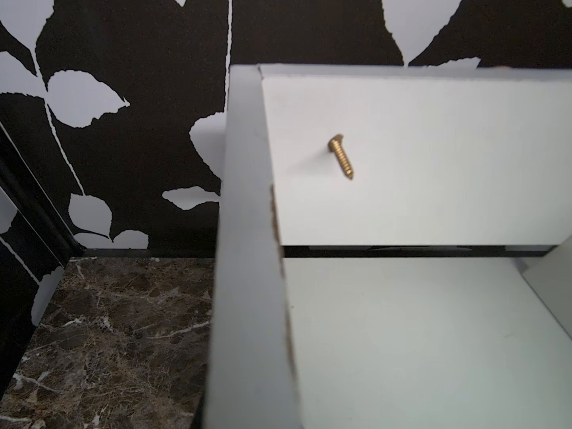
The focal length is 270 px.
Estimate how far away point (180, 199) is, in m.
0.437
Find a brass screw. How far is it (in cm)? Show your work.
Pixel: (341, 156)
Edges: (334, 136), (346, 177)
Size in the image = sqrt((346 - 334)^2 + (177 - 136)^2) = 43 px
Real size ≈ 1.6 cm
Distance = focal length * real size / size in the image = 270 * 1.6 / 43 = 10.0 cm
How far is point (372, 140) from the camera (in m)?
0.110
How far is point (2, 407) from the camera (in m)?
0.336
